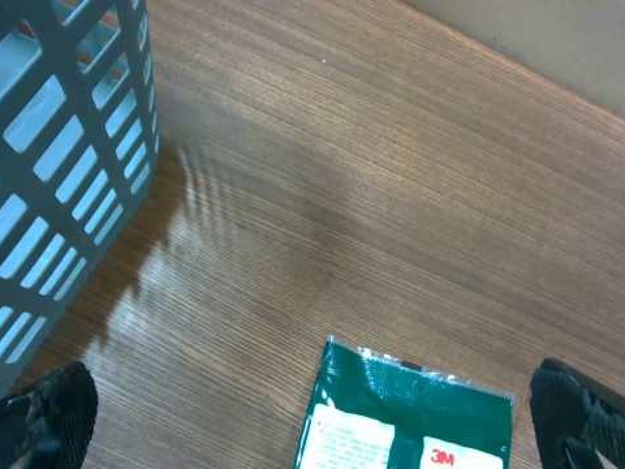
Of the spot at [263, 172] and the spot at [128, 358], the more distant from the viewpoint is the spot at [263, 172].
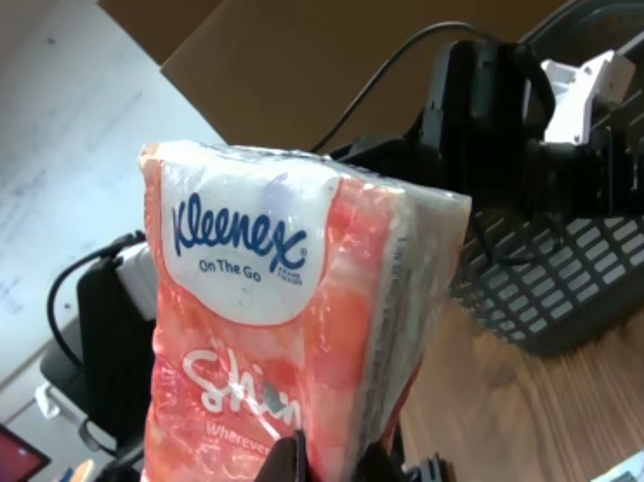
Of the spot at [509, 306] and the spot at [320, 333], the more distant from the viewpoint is the spot at [509, 306].
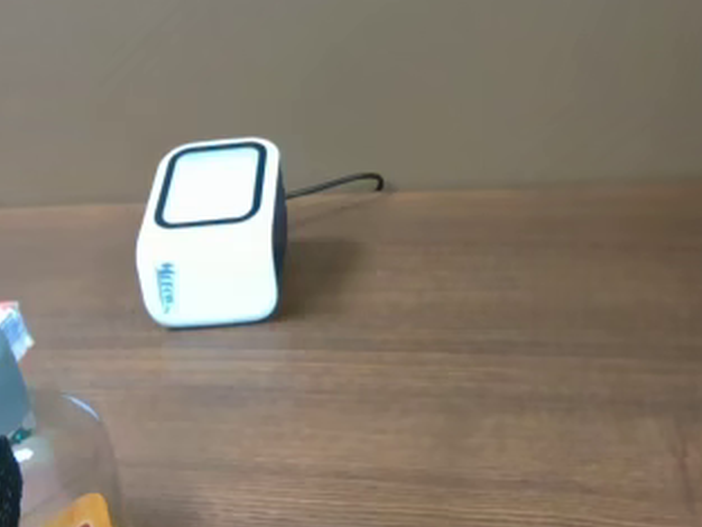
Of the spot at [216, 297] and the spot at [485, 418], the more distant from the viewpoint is the spot at [216, 297].
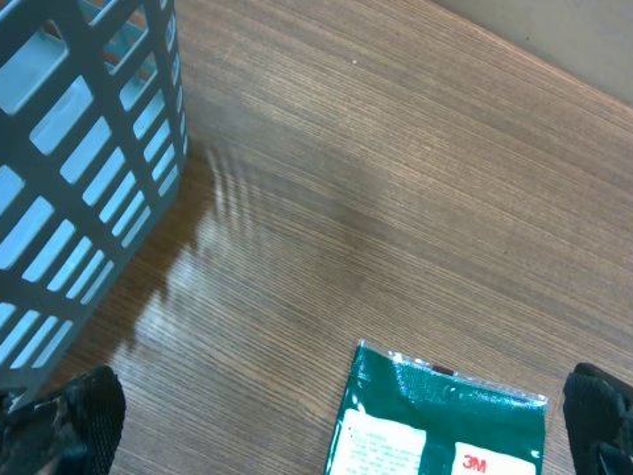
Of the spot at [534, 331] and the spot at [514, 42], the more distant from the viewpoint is the spot at [514, 42].
